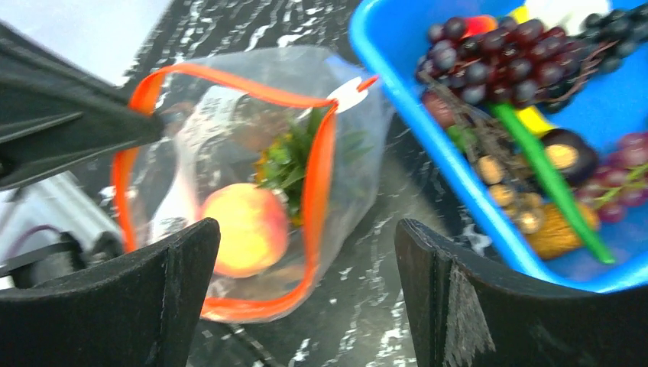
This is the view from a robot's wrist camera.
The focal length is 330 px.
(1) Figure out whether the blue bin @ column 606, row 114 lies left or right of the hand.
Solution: Right.
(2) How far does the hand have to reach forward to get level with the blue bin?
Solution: 185 millimetres.
